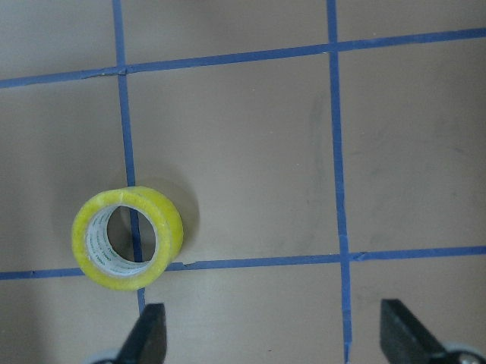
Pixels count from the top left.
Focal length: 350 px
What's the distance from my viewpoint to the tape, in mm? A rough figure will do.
About 385 millimeters

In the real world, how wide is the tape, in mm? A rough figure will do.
About 116 millimeters

